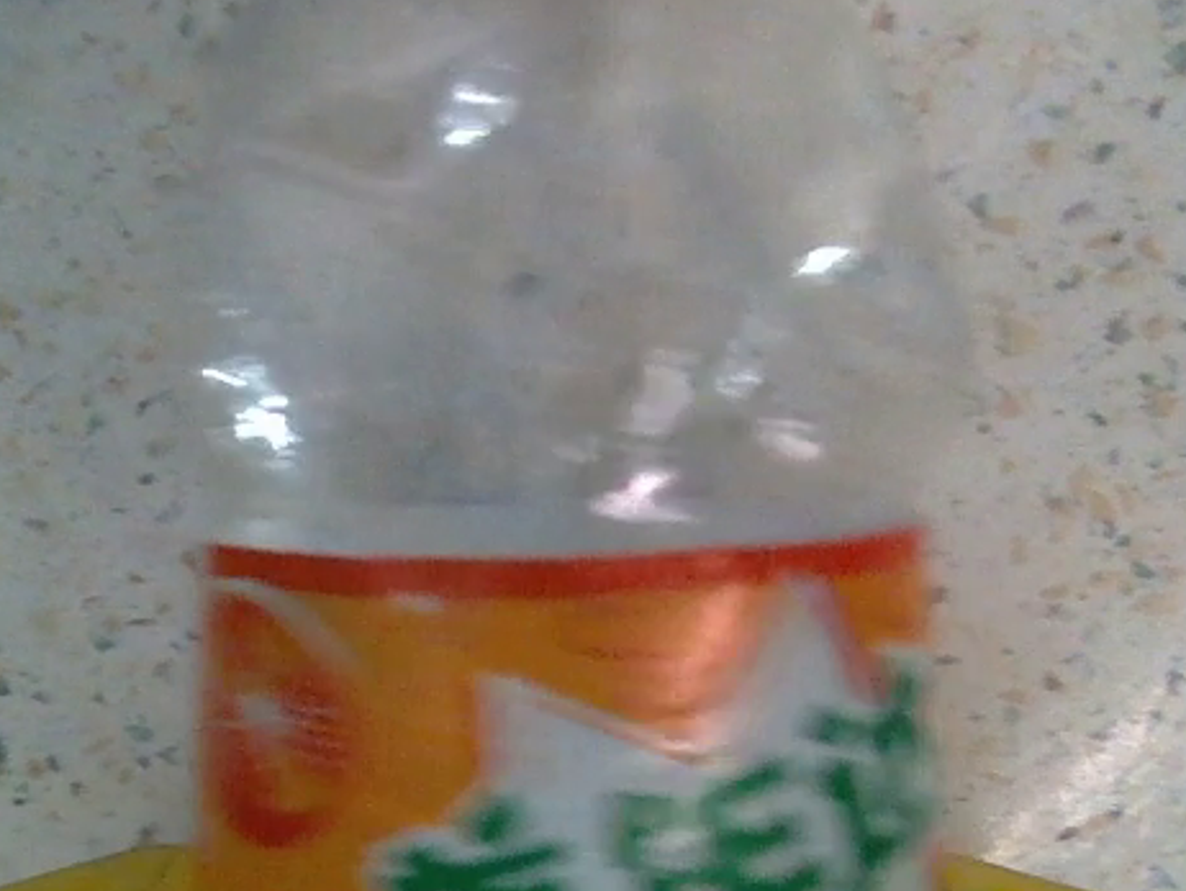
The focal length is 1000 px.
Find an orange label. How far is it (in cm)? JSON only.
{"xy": [568, 835], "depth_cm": 6.8}
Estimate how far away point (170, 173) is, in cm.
10.7
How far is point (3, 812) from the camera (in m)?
0.115
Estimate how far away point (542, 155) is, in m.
0.103
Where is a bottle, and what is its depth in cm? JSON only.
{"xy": [586, 373], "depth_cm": 10.2}
